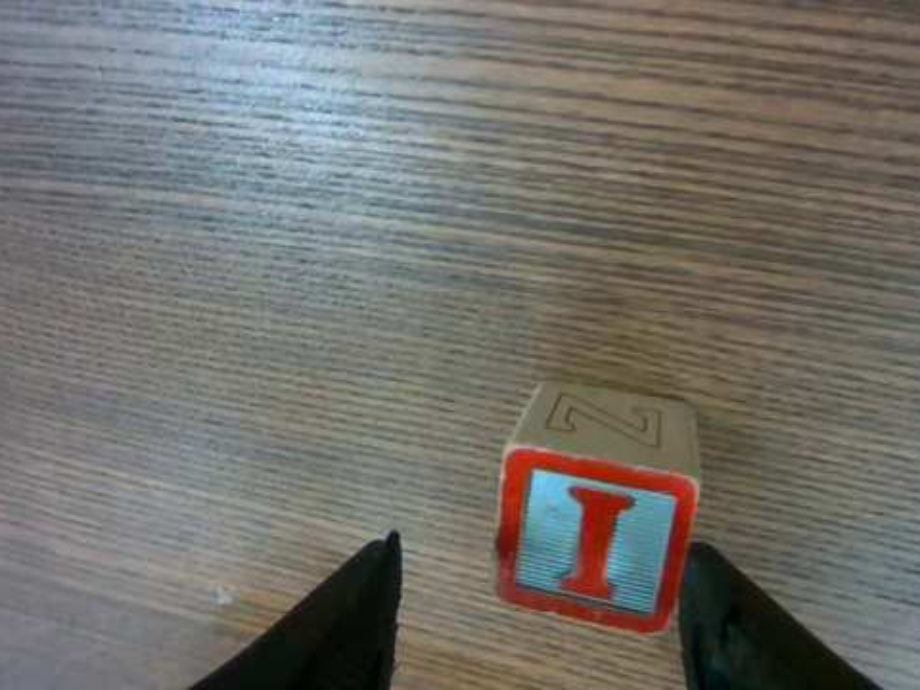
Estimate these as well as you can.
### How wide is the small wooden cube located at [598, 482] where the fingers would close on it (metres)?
0.030

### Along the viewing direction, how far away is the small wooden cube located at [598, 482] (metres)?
0.094

